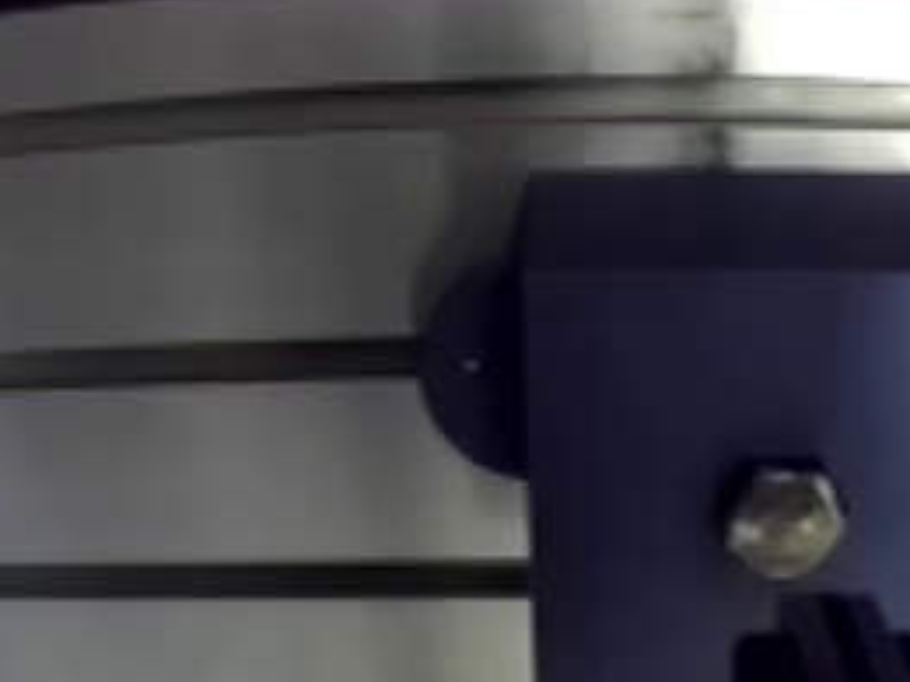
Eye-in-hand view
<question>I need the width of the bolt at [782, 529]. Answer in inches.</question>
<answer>0.6</answer>
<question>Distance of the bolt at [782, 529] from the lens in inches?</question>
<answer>7.6</answer>
